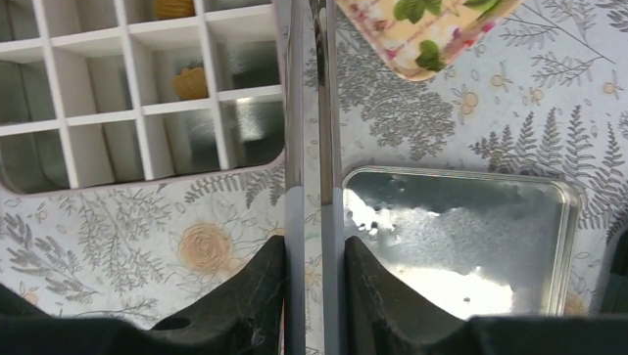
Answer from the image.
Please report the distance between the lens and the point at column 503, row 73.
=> 31.7 centimetres or so.
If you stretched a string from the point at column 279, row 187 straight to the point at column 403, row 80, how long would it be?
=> Approximately 12.0 centimetres.
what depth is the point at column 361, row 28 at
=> Approximately 29.5 centimetres.
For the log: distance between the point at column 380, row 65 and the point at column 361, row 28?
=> 3.1 centimetres or so.
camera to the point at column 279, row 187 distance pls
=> About 31.7 centimetres.
